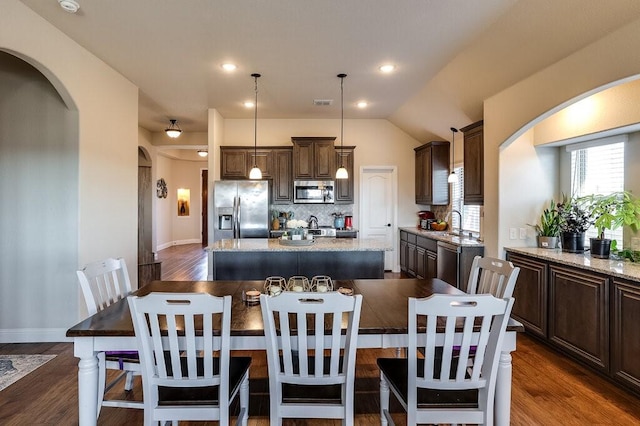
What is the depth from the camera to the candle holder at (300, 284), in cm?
234.4
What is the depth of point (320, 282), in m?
2.303
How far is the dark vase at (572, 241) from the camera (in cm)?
353.5
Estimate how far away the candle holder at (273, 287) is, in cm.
226.5
